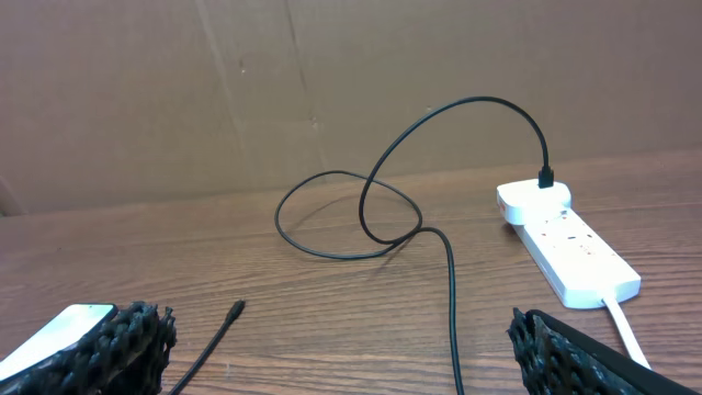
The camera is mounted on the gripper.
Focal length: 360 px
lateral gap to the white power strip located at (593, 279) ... right by 0.209 metres
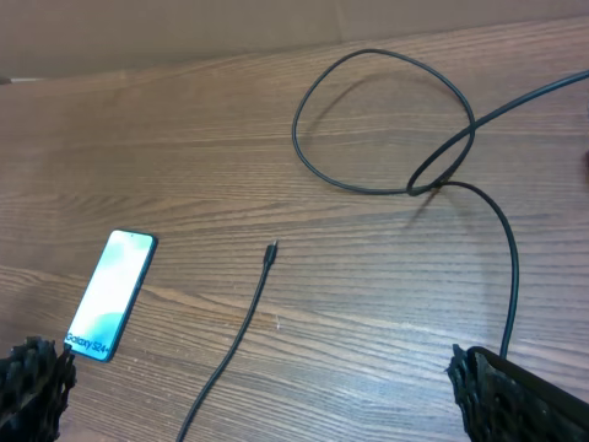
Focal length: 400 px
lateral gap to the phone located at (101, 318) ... left by 0.201 metres
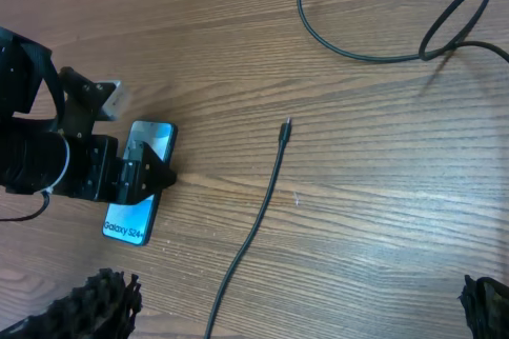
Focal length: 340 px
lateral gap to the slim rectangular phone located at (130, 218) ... left by 0.221 metres
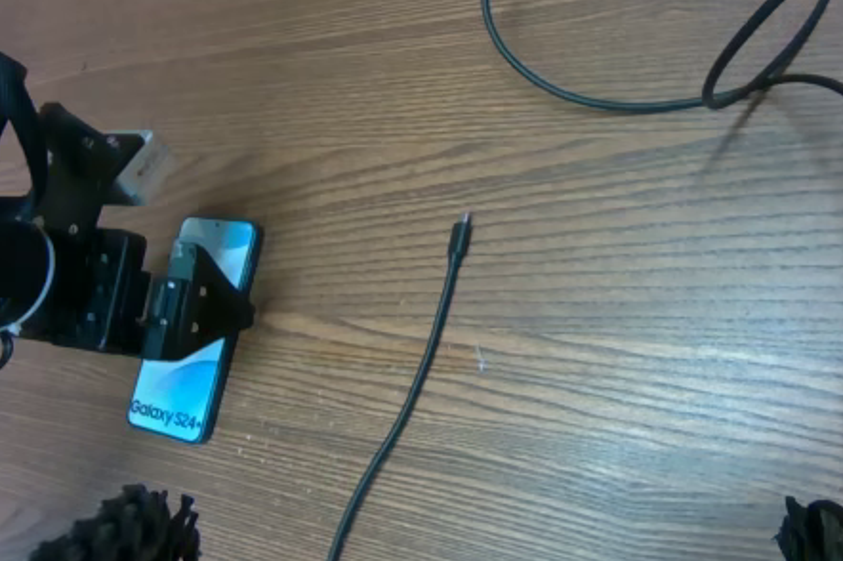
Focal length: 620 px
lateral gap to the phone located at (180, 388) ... left by 0.222 metres
